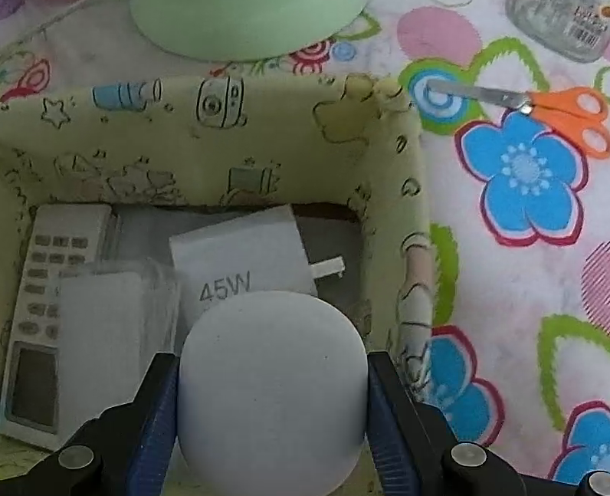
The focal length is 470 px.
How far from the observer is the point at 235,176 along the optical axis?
19.1 centimetres

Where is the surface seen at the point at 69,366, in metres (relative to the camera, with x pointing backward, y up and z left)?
(-0.171, -0.048, 0.095)

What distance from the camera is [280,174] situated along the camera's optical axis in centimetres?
18.9

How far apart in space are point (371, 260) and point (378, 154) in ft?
0.129

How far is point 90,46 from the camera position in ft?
0.933

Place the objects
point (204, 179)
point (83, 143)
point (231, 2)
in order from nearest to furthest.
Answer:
point (83, 143), point (204, 179), point (231, 2)

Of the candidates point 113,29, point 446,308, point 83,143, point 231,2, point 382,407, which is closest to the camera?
point 382,407

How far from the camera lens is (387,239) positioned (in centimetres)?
15.1

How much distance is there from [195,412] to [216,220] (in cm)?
13.7

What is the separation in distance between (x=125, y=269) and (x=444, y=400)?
15.3 cm

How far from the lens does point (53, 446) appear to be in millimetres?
177

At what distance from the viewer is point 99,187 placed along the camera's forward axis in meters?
0.200

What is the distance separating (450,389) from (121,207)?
188 mm

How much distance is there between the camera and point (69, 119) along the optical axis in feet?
0.515

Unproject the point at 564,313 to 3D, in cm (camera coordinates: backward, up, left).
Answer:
(-21.8, -3.4, -13.6)

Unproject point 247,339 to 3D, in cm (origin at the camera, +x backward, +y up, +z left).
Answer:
(-11.1, -2.2, 1.4)

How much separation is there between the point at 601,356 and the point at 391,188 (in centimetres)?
16.2

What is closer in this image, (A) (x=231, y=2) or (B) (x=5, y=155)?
(B) (x=5, y=155)

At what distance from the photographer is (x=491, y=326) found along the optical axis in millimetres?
218

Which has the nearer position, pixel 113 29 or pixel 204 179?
pixel 204 179

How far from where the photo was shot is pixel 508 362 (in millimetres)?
212

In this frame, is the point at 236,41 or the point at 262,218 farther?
the point at 236,41

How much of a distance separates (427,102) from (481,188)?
0.060 m
